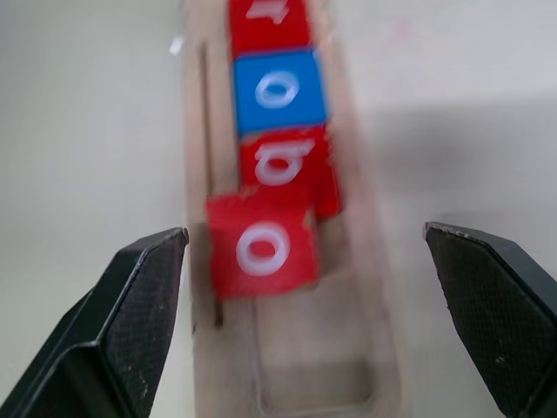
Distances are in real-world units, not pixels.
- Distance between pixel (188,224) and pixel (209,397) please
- 0.053m
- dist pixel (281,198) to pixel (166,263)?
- 0.038m
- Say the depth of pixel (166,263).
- 0.083m
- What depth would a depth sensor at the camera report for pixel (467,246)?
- 0.079m
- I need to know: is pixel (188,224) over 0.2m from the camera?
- no
